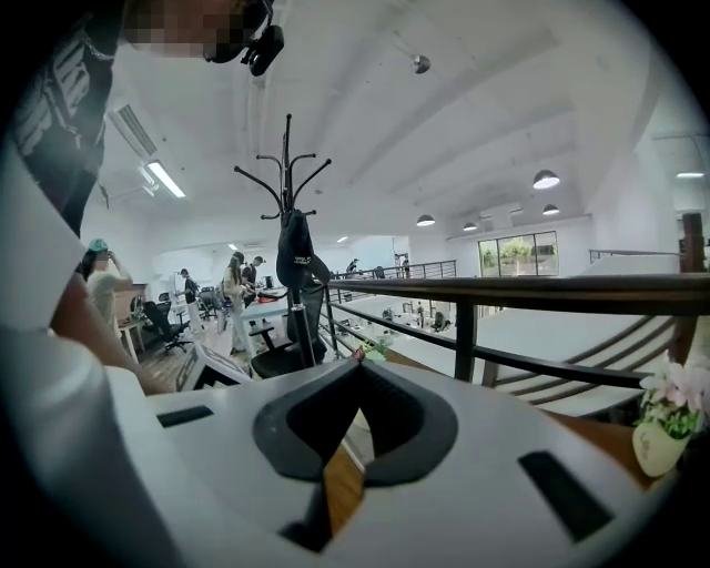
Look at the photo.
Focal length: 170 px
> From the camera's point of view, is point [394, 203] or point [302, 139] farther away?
Between point [302, 139] and point [394, 203], the one lying at greater depth is point [394, 203].
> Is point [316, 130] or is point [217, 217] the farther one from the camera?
In this photo, of point [316, 130] and point [217, 217], the more distant one is point [217, 217].
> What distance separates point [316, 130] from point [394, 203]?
Straight-line distance, point [316, 130] to point [394, 203]: 3.17 meters.
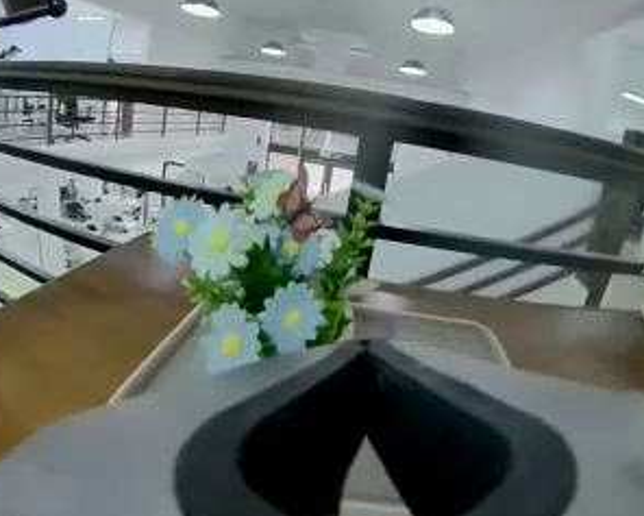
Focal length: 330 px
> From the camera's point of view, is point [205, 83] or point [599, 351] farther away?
Between point [599, 351] and point [205, 83], the one lying at greater depth is point [205, 83].
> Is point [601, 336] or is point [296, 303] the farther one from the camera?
In this photo, of point [601, 336] and point [296, 303], the more distant one is point [601, 336].
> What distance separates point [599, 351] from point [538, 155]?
Straight-line distance, point [599, 351] to point [538, 155]: 0.32 meters.
